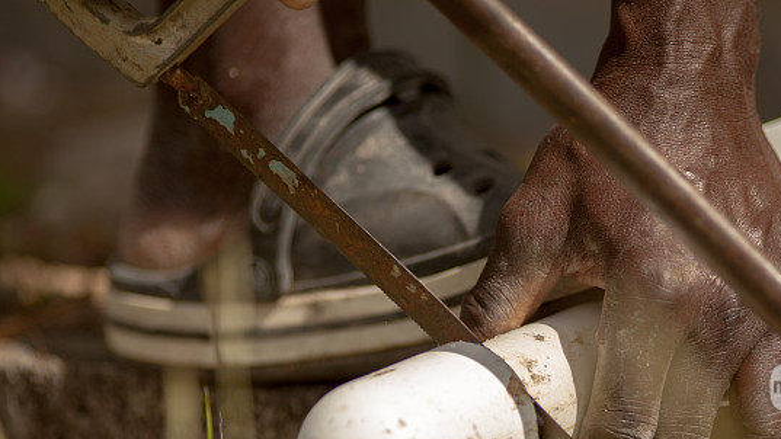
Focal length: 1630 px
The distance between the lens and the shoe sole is 836 mm.
